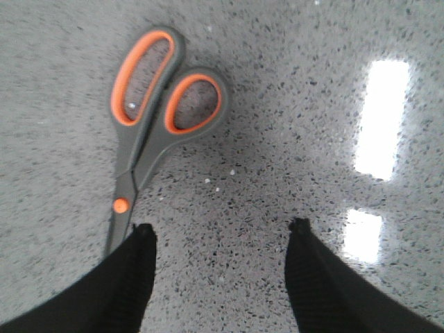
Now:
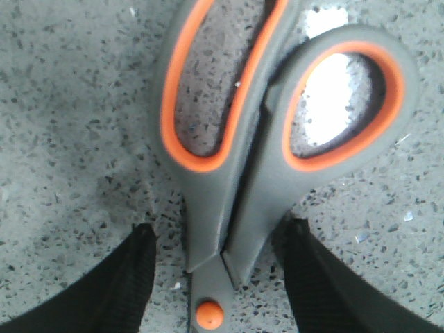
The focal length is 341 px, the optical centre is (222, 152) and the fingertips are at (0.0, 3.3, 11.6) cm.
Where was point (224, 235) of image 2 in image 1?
[134, 161]
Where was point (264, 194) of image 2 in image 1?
[155, 142]
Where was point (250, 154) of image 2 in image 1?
[152, 121]
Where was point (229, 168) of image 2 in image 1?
[139, 125]
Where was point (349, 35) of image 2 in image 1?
[201, 71]
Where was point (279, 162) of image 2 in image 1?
[162, 126]
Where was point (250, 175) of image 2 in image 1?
[149, 131]
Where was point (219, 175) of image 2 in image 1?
[134, 129]
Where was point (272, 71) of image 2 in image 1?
[167, 82]
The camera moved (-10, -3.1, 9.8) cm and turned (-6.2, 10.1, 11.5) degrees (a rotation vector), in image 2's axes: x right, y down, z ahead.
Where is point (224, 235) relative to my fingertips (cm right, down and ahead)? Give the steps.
Match in image 1: (134, 161)
Lens distortion: small
Without the rotation = (134, 161) rotated by (6.2, -10.1, -11.5) degrees = (67, 148)
Disparity in x = 67 - 224 = -157 px
Pixels from centre = 67 - 222 = -155 px
Depth = (focal length * move right - pixels from centre * move ahead) / disparity = (341 * (-10) - (-155) * 9.8) / (-157) = (-3410 - (-1519)) / (-157) = -1891 / (-157) = 12.0 cm
Right of the camera = (x - centre x) * depth / focal length = (224 - 222) * 12.0 / 341 = 0.1 cm
Down from the camera = (y - centre y) * depth / focal length = (235 - 152) * 12.0 / 341 = 2.9 cm
Offset = (right, down, depth) - fingertips = (0.1, 2.9, 12.0) - (0.0, 3.3, 11.6) = (0.1, -0.4, 0.4) cm
Between the fingers? yes
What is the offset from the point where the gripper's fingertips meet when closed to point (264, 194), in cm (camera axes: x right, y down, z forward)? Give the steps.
Match in image 1: (155, 142)
Lens distortion: small
Without the rotation = (155, 142) rotated by (6.2, -10.1, -11.5) degrees = (85, 124)
Disparity in x = 85 - 264 = -179 px
Pixels from centre = 85 - 222 = -137 px
Depth = (focal length * move right - pixels from centre * move ahead) / disparity = (341 * (-10) - (-137) * 9.8) / (-179) = (-3410 - (-1342.6)) / (-179) = -2067.4 / (-179) = 11.5 cm
Right of the camera = (x - centre x) * depth / focal length = (264 - 222) * 11.5 / 341 = 1.4 cm
Down from the camera = (y - centre y) * depth / focal length = (194 - 152) * 11.5 / 341 = 1.4 cm
Offset = (right, down, depth) - fingertips = (1.4, 1.4, 11.5) - (0.0, 3.3, 11.6) = (1.4, -1.9, -0.1) cm
Between the fingers? no
